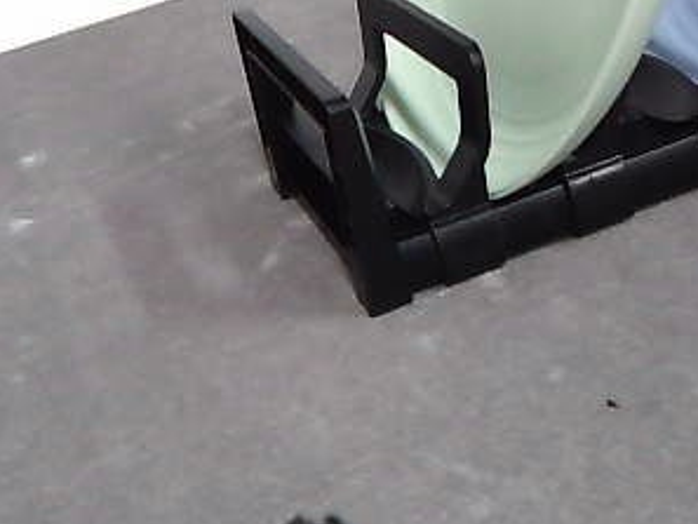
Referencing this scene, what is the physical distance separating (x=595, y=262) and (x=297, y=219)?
12.6 cm

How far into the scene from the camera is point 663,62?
0.43 meters

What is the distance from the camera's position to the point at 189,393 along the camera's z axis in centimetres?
34.6

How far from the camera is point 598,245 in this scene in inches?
14.86

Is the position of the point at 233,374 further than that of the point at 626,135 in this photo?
No

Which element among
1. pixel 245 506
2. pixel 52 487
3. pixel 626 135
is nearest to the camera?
pixel 245 506

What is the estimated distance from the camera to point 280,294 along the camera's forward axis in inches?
15.28

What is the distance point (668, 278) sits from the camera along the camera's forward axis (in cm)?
35.2

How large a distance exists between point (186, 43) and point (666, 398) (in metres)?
0.42

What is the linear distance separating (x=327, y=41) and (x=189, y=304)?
0.839 feet

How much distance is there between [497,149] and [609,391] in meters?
0.11

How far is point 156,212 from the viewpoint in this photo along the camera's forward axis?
0.46 m

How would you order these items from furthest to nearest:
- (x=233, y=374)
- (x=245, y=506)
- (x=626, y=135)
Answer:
(x=626, y=135) → (x=233, y=374) → (x=245, y=506)

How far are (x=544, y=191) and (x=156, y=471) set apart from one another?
6.53 inches

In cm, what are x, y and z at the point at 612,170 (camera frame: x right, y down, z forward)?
(9.3, -3.2, 38.3)

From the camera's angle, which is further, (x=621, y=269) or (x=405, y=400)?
(x=621, y=269)

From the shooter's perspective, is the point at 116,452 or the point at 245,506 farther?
the point at 116,452

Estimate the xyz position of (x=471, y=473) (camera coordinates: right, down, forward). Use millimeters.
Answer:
(34, 58, 291)

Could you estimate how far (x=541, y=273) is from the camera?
0.37 meters

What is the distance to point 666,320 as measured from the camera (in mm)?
333

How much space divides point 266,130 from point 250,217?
3.7 centimetres

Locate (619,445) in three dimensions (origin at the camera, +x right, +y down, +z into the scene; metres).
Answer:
(0.073, 0.050, 0.289)

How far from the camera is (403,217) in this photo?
1.244 feet
